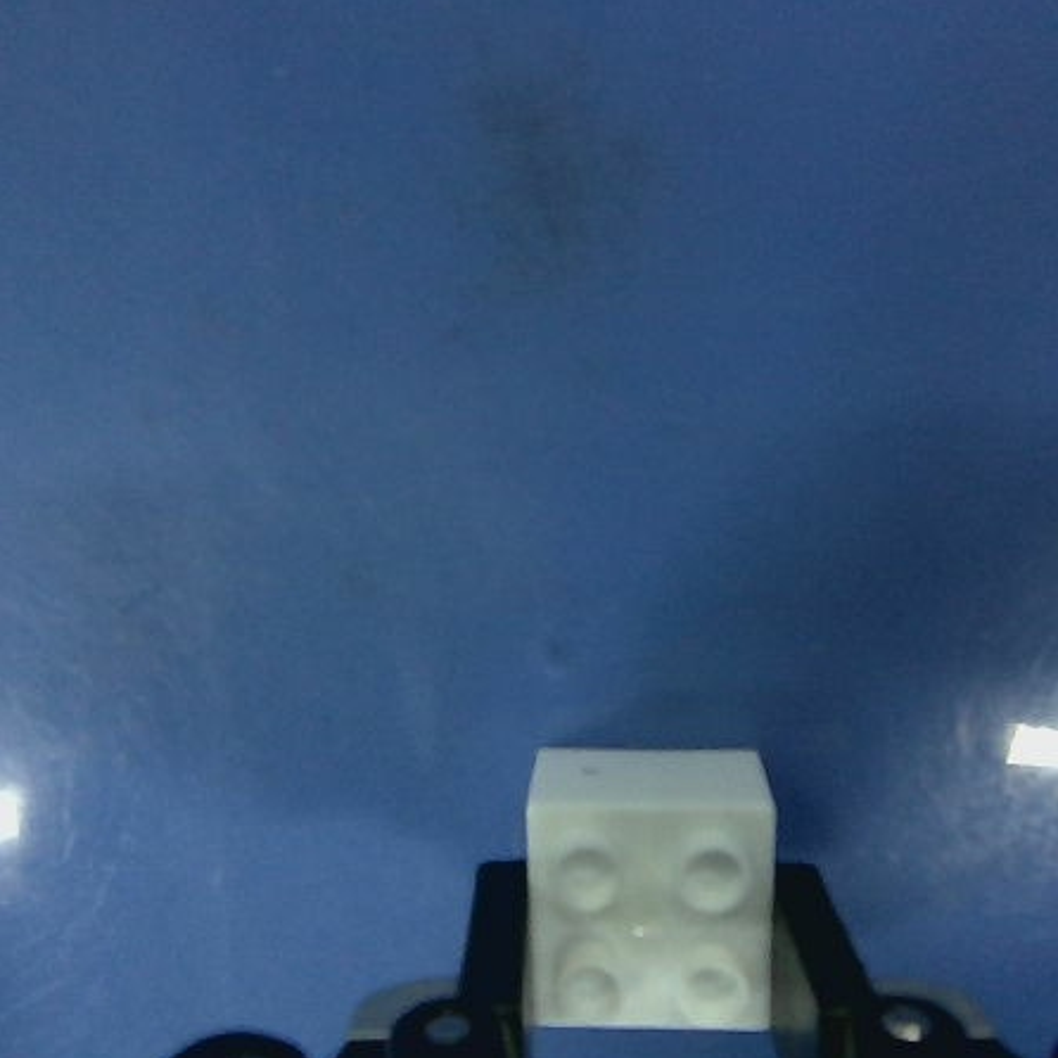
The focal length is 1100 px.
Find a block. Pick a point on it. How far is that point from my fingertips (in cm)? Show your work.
Where the fingertips would meet: pixel (658, 920), depth ~ 16.0 cm
Block: pixel (648, 843), depth ~ 13.8 cm
Ahead = object depth - fingertip depth = 13.8 - 16.0 = -2.2 cm
Right of the fingertips ~ -0.3 cm
Down from the fingertips ~ -1.8 cm
Straight-line distance = sqrt(ahead**2 + right**2 + down**2) = sqrt((-2.2)**2 + (-0.3)**2 + (-1.8)**2) = 2.9 cm
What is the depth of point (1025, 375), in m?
0.144
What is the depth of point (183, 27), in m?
0.143
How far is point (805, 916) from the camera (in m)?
0.139
